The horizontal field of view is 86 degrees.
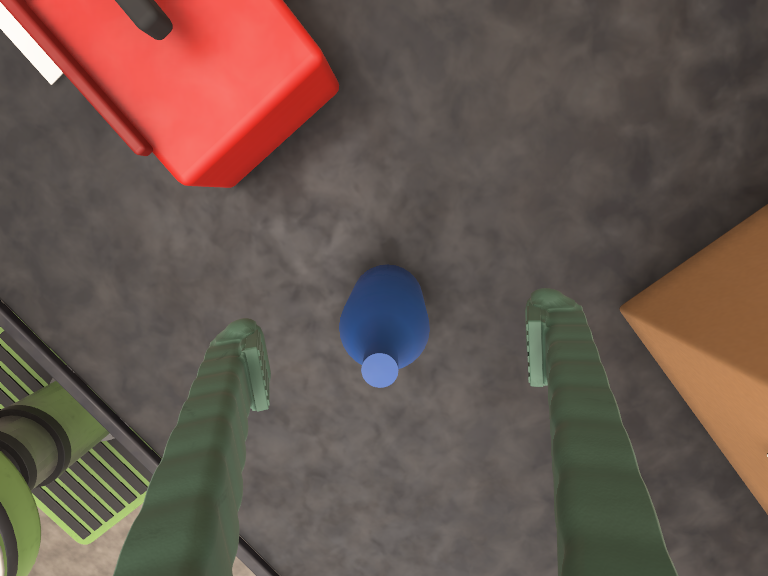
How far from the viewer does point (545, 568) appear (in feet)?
1.995

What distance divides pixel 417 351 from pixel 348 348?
65 mm

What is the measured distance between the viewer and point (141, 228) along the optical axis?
518 millimetres

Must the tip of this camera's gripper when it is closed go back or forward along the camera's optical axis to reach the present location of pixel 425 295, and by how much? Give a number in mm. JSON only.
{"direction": "forward", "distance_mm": 293}

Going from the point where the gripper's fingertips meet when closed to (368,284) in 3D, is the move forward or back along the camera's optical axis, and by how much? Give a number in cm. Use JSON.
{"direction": "forward", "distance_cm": 18.5}

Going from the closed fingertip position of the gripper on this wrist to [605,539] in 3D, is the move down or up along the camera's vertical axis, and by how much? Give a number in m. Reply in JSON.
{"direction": "down", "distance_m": 0.017}

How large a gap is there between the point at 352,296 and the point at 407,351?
85 millimetres

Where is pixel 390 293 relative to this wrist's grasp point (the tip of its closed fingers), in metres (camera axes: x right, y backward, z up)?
(0.000, -0.158, 0.023)

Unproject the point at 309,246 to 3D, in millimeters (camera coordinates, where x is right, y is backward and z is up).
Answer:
(-93, -516, 52)

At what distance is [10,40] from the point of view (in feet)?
1.561

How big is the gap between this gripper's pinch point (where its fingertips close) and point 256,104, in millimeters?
264

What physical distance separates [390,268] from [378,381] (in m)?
0.200

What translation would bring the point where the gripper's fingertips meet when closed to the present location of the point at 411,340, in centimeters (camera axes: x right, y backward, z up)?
(1.8, -13.3, -1.8)

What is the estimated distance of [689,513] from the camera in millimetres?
580

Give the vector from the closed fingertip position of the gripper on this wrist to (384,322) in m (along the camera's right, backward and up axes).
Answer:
(-0.005, -0.124, -0.002)

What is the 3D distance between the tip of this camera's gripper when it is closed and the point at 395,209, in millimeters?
297

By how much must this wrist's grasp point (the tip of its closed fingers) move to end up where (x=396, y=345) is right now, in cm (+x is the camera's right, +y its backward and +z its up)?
(0.4, -11.0, -2.0)

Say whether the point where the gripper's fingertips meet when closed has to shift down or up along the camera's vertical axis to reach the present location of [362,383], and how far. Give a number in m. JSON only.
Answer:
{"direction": "down", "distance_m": 0.100}

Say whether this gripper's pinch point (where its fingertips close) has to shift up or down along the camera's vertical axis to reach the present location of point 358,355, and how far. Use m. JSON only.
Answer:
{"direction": "down", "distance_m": 0.031}

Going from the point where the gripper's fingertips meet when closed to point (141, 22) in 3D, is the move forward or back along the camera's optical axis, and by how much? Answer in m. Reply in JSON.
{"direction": "forward", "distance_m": 0.071}
